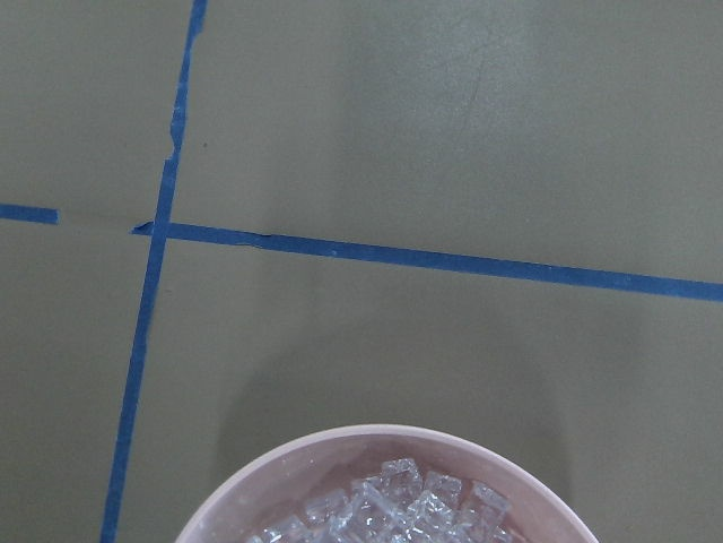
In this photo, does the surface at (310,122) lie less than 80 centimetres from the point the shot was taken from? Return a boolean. true
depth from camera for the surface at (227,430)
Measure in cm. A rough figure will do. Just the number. 32
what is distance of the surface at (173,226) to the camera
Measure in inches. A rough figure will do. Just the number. 13
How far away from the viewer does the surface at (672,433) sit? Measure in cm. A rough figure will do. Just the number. 29
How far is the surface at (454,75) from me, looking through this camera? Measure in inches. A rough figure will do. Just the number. 13
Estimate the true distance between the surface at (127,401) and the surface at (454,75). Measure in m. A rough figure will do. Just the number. 0.29
